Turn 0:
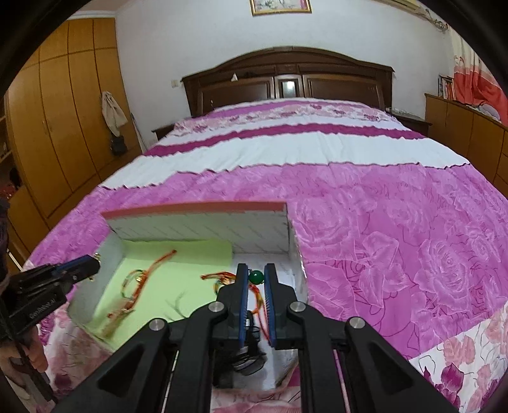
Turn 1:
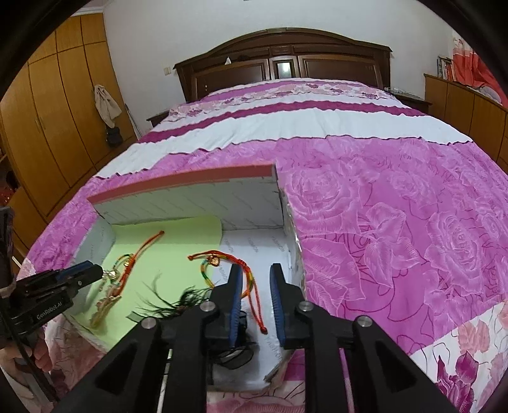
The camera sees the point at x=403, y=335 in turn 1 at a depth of 3.8 in.
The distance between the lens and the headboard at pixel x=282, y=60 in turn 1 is 47.4 in.
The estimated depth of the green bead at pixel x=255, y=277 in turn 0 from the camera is 4.7 in.
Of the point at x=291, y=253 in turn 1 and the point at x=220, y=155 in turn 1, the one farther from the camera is the point at x=220, y=155 in turn 1.
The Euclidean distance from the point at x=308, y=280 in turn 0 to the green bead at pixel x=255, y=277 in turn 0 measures 3.9 in.
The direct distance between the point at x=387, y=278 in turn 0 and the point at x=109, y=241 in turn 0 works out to 15.0 in.
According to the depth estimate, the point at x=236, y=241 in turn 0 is 9.0 in from the camera.
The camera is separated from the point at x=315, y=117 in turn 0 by 33.8 in.
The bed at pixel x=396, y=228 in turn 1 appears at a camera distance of 6.6 in.
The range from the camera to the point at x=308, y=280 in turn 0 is 7.7 in.
